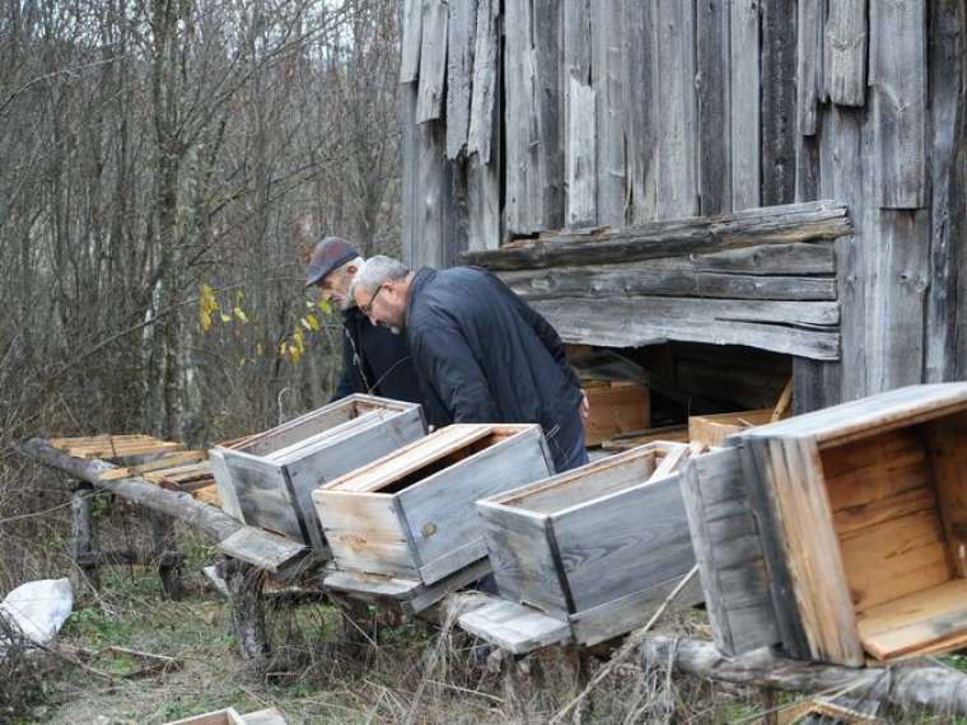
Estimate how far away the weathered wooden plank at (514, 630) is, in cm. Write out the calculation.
Opposite edges: (471, 610), (564, 643)
Actual span ≈ 30.3 cm
Span in pixels = √((564 − 471)² + (643 − 610)²) = 99 px
Focal length ≈ 1280 px
Distance from the camera = focal length × actual span / span in pixels = 1280 × 30.3 / 99 = 391.8 cm
